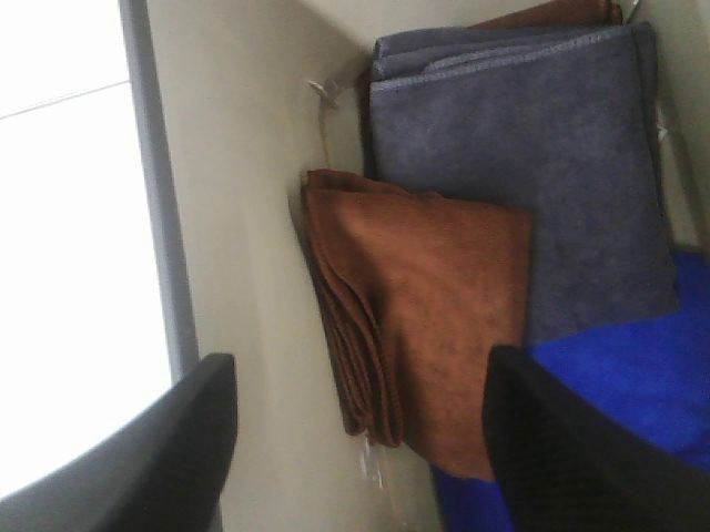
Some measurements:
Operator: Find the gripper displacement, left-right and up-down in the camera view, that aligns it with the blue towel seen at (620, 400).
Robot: 6.1 inches to the right, 4.8 inches down.
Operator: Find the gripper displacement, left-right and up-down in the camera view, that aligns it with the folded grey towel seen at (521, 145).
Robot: 4.0 inches to the right, 0.4 inches up.
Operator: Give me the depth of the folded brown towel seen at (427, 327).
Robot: About 11.8 inches.
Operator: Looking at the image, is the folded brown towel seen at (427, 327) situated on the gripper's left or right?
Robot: Right.
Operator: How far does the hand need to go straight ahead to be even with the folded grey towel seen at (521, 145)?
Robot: About 8.8 inches.
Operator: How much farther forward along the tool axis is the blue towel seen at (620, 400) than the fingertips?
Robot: About 6.3 inches.
